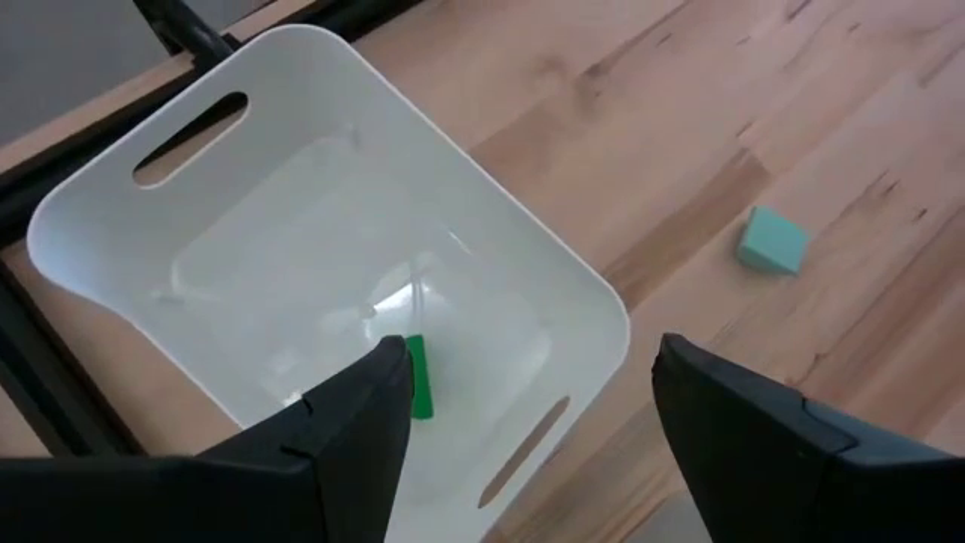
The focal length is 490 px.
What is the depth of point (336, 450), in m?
0.065
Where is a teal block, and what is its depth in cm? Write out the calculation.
Position in the image: (772, 248)
Edge pixels: (745, 232), (804, 255)
Apparent size = √((804 - 745)² + (255 - 232)²) = 63 px
True size ≈ 3.9 cm
Depth = focal length · true size / apparent size = 490 · 3.9 / 63 = 30.3 cm
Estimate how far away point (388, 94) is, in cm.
20.4
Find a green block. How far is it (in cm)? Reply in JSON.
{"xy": [424, 409], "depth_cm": 24.6}
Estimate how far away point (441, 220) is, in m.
0.277
